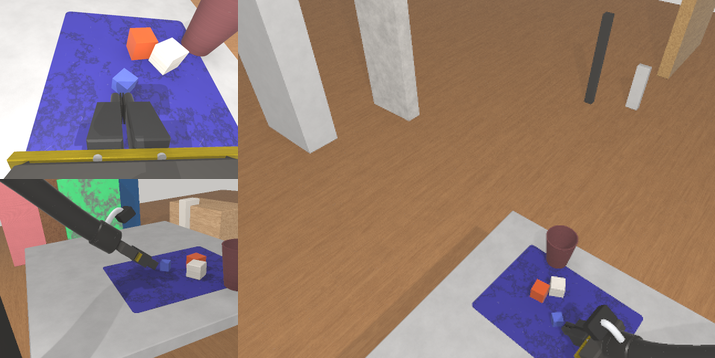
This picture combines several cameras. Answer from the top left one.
In the end effector frame, the vertical misalignment between the approach axis and the cup at (211, 26) is 0.09 m up.
With the gripper as reference, the cup at (211, 26) sits to the right.
The planar move that aligns the end effector with the cube at (124, 81) is 0.00 m right and 0.02 m up.
Along the gripper's pointing direction, the cup at (211, 26) lies ahead of the fingertips by 0.07 m.
